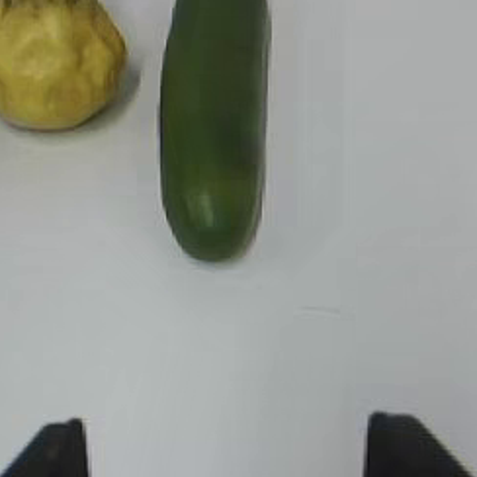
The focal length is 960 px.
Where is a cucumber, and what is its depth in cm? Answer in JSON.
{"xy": [212, 120], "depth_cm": 39.5}
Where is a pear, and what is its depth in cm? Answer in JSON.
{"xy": [45, 45], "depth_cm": 39.8}
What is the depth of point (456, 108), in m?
0.461
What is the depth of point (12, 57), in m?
0.399
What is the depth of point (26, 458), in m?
0.104
